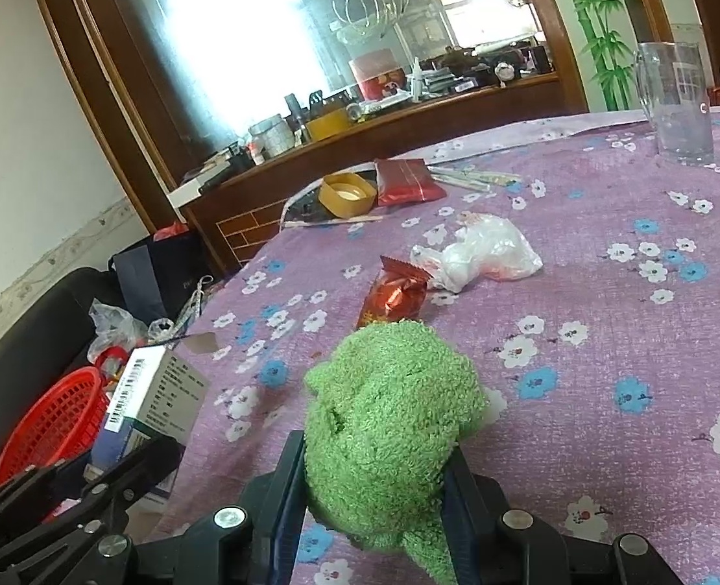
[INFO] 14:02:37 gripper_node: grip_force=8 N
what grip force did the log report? 8 N
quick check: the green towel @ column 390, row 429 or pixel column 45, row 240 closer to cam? the green towel @ column 390, row 429
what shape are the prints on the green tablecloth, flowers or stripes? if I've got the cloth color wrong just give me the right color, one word Purple
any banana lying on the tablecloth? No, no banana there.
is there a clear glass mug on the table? Yes, there's a clear glass mug near the far right of the table.
